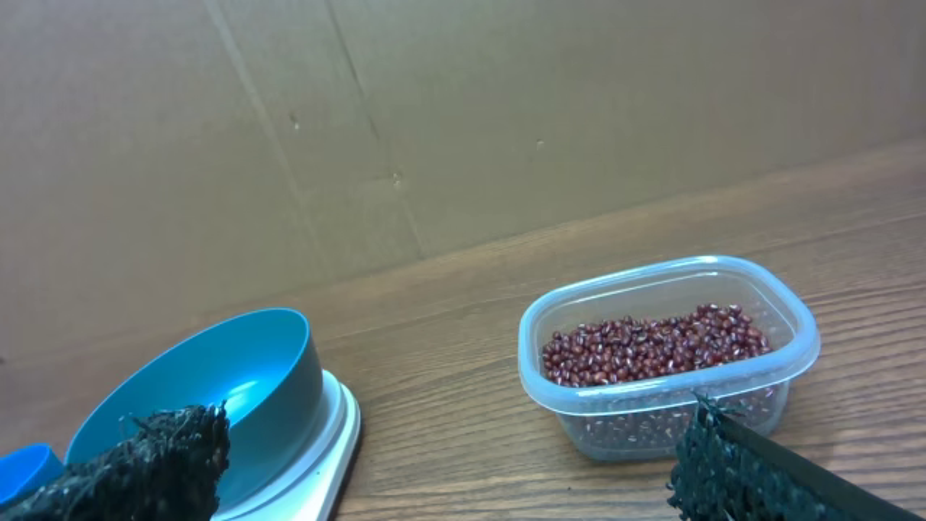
Q1. For someone behind the camera facing the same way, is the white scale at (297, 497) on their left-hand side?
A1. Yes

Q2. Someone sees this photo reflected in a mirror. Which half, right or left, should they look at to find the part of the round blue bowl at (246, 363)?
A2. Right

